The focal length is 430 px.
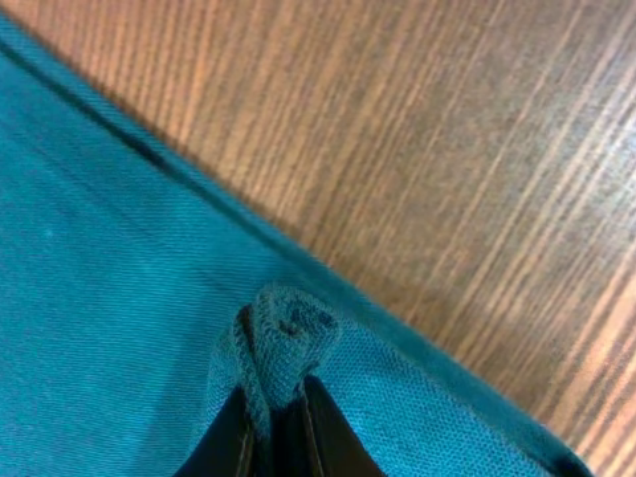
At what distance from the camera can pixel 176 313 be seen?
126 millimetres

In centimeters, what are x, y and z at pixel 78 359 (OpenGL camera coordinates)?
(-7.7, -3.9, -13.2)

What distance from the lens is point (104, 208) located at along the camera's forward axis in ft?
0.41

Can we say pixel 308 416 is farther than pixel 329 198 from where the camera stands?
No

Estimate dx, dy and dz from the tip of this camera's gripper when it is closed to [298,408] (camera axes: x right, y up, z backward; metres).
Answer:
(0.003, 0.003, 0.016)

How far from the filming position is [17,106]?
0.399 feet

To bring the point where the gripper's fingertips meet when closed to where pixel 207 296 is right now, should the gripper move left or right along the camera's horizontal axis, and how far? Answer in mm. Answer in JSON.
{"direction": "left", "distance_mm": 26}

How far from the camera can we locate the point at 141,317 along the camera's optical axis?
0.13m

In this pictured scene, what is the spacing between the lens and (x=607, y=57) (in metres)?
0.11

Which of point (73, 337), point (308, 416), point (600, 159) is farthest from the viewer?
point (73, 337)

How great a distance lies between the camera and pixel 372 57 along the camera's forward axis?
111 millimetres

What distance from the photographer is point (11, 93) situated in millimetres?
121

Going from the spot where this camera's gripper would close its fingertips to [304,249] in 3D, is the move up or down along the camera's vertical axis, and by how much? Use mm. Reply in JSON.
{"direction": "up", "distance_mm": 31}

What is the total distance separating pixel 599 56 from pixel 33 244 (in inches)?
6.44

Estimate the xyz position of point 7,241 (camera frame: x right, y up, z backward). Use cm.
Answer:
(-9.9, -0.1, -12.9)

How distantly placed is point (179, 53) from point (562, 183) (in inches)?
4.16

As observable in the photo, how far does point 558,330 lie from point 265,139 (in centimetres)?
9.3

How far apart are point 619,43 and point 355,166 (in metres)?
0.07

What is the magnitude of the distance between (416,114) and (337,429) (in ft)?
0.26

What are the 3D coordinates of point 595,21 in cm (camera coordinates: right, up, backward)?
(6.5, 5.1, -10.5)

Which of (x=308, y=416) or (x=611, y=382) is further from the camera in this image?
(x=611, y=382)

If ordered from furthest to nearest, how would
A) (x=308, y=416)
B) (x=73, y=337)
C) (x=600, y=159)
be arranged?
(x=73, y=337) → (x=600, y=159) → (x=308, y=416)

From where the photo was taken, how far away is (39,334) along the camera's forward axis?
0.13 meters

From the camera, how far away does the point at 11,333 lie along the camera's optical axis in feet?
0.44

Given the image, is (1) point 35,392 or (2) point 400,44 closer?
(2) point 400,44

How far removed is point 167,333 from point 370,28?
0.10 metres

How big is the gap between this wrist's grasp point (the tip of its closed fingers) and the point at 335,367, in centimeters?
2.8
